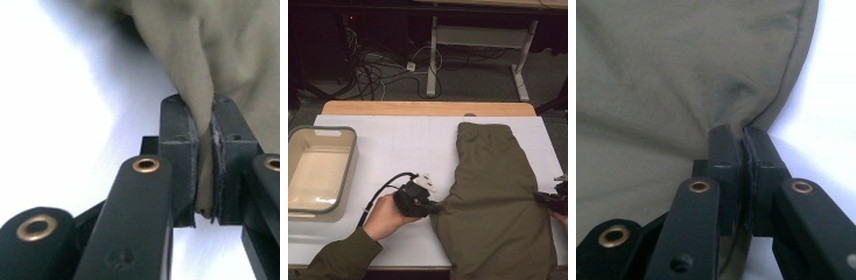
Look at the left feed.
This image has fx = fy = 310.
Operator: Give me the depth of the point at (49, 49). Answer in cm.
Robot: approx. 15.4 cm
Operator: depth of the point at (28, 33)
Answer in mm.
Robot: approx. 156 mm
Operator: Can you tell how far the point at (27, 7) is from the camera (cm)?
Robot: approx. 16.1 cm
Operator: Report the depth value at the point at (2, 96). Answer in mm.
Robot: approx. 145 mm
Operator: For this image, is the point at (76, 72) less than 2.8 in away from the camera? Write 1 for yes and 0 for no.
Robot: 0
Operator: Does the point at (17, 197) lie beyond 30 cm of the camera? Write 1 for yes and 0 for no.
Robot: 0
